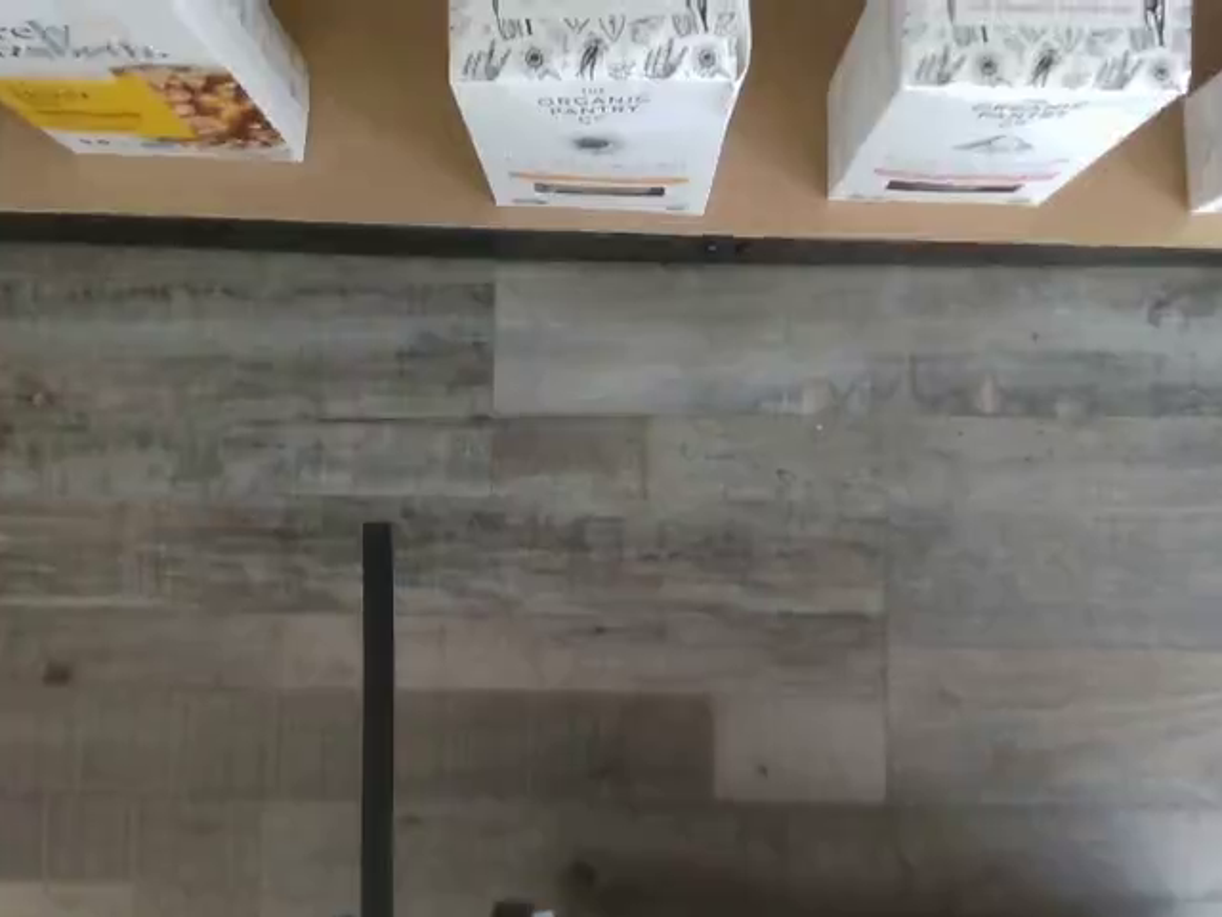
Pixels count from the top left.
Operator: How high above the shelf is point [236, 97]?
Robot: 9.7 cm
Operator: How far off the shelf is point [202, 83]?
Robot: 11.5 cm
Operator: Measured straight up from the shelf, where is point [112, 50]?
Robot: 15.1 cm
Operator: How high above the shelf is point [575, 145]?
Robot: 11.0 cm
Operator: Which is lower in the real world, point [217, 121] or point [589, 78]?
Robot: point [217, 121]
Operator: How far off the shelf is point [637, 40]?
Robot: 18.6 cm
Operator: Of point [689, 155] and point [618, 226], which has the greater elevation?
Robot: point [689, 155]
